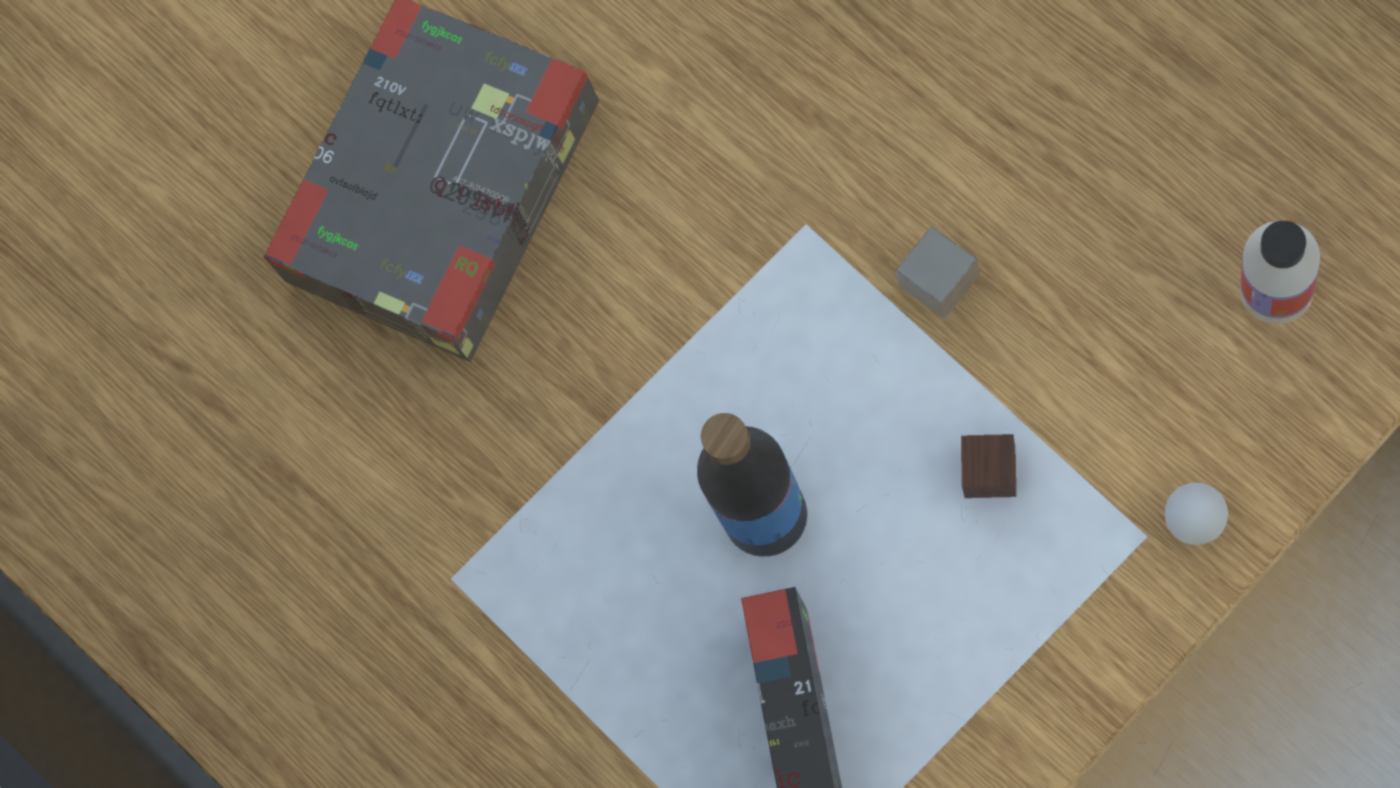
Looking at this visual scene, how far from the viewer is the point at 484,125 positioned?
7.473 ft

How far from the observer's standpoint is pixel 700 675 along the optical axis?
87.36 inches

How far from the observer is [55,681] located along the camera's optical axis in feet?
7.028

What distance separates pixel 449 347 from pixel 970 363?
0.372 meters

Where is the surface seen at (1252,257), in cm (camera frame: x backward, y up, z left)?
(-215.5, 9.2, -37.4)

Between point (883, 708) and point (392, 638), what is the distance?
352 mm

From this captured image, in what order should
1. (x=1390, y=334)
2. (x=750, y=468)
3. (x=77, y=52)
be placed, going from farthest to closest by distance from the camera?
(x=77, y=52) > (x=1390, y=334) > (x=750, y=468)

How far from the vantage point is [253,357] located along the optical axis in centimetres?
232.5

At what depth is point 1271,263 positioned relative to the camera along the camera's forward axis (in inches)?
84.07

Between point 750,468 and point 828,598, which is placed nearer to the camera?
point 750,468

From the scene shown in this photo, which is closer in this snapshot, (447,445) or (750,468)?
(750,468)

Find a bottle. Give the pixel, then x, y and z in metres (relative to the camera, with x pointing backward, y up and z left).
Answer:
[1279, 272], at (-2.143, 0.082, -0.390)

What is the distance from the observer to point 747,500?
6.856 ft

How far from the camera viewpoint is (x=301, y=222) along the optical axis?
227.8 centimetres

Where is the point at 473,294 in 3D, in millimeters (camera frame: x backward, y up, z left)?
(-2246, 70, 160)

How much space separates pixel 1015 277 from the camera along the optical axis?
226.3 centimetres

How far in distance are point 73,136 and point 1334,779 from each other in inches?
51.48

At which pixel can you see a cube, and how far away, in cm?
(988, 466), 219.2 cm

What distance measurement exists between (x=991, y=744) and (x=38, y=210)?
32.02 inches
